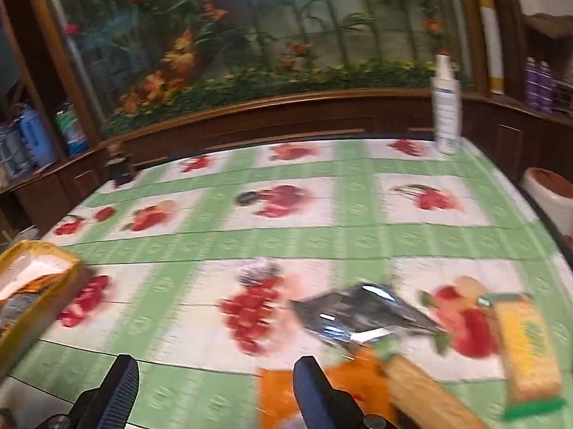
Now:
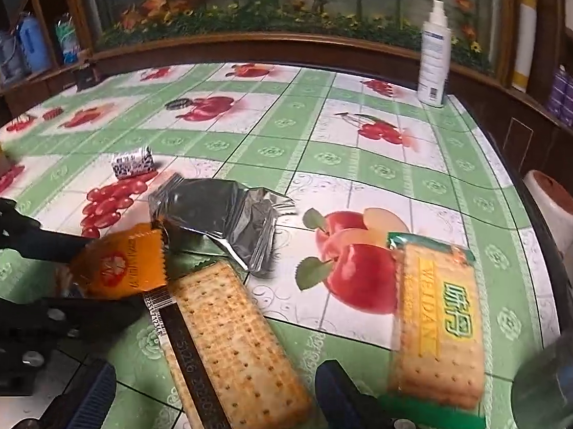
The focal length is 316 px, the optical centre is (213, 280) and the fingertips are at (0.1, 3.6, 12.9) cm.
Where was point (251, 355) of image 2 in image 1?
[447, 412]
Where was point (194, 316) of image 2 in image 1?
[405, 403]
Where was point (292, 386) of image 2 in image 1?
[474, 422]
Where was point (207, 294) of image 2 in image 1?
[404, 384]
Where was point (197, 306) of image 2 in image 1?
[403, 395]
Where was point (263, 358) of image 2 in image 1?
[453, 411]
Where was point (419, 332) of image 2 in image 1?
[520, 362]
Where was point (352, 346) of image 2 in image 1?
[483, 384]
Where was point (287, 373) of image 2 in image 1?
[468, 415]
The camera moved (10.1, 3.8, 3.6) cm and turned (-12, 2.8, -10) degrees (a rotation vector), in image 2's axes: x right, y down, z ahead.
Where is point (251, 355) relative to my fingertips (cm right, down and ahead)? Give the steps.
Same point in image 1: (447, 412)
Lens distortion: too large to triangulate
Depth by eye ≈ 12.3 cm
Right of the camera = (x − centre x) × depth / focal length = (251 − 213) × 12.3 / 316 = 1.5 cm
Down from the camera = (y − centre y) × depth / focal length = (355 − 280) × 12.3 / 316 = 2.9 cm
From the fingertips = (right, down, depth) − fingertips = (1.5, 2.9, 12.3) − (0.1, 3.6, 12.9) = (1.4, -0.7, -0.6) cm
Between the fingers? yes
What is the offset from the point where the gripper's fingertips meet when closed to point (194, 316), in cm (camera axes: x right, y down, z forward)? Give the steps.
Same point in image 1: (405, 403)
Lens distortion: too large to triangulate
Depth by eye ≈ 13.8 cm
Right of the camera = (x − centre x) × depth / focal length = (194 − 213) × 13.8 / 316 = -0.8 cm
Down from the camera = (y − centre y) × depth / focal length = (316 − 280) × 13.8 / 316 = 1.6 cm
From the fingertips = (right, down, depth) − fingertips = (-0.8, 1.6, 13.8) − (0.1, 3.6, 12.9) = (-0.9, -2.0, 0.9) cm
Between the fingers? maybe
